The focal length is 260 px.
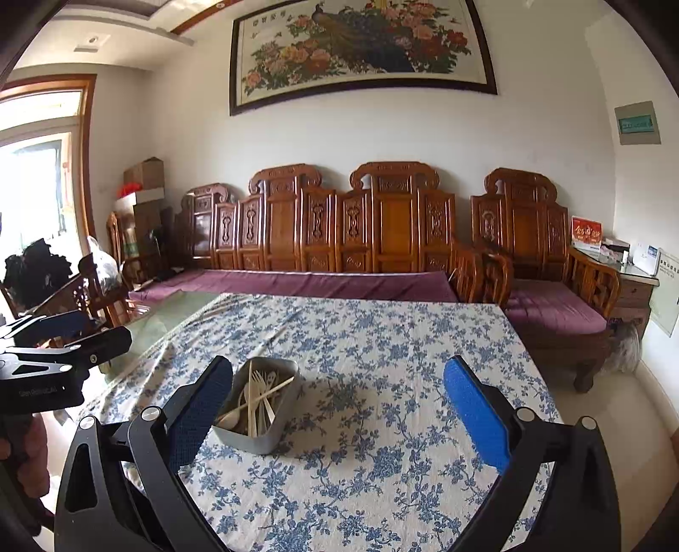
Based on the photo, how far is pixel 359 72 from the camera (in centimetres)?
121.2

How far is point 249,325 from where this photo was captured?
2.565 ft

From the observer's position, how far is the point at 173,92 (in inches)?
59.77

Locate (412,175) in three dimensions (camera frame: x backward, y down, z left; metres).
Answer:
(-1.362, -0.639, -0.426)

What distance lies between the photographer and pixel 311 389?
517mm

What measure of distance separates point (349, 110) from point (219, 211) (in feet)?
3.804

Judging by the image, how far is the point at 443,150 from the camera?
4.275 feet

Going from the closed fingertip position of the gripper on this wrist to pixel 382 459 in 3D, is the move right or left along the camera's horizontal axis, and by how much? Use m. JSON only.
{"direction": "right", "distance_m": 0.069}

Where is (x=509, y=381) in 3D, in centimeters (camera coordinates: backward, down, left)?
(-46.0, 21.0, -38.0)

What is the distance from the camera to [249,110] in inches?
58.03

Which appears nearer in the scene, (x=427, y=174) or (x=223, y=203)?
(x=427, y=174)

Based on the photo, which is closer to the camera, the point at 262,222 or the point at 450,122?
the point at 450,122

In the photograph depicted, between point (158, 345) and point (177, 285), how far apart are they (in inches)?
39.61

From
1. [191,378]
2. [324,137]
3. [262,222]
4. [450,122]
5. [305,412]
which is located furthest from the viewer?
[262,222]

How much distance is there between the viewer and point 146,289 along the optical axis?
4.680 feet

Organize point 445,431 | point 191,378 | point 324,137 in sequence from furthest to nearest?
point 324,137 → point 191,378 → point 445,431

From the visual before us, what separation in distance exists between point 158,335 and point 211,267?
117.8 centimetres

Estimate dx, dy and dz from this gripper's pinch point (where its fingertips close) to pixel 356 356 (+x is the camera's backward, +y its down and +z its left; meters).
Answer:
(-0.485, 0.132, -0.044)

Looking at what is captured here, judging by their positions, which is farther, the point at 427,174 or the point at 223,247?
the point at 223,247

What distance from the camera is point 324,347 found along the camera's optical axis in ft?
2.162

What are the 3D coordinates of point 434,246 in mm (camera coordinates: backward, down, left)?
(-1402, -230, -549)

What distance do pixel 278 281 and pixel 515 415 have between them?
4.724ft

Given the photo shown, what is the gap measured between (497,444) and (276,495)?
1.217 ft

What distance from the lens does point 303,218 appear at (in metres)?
1.578

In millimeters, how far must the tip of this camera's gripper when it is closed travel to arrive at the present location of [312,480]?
321

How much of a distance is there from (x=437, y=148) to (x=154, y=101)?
2.594 meters

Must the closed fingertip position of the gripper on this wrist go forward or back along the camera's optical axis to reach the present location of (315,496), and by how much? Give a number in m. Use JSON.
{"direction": "forward", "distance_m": 0.160}
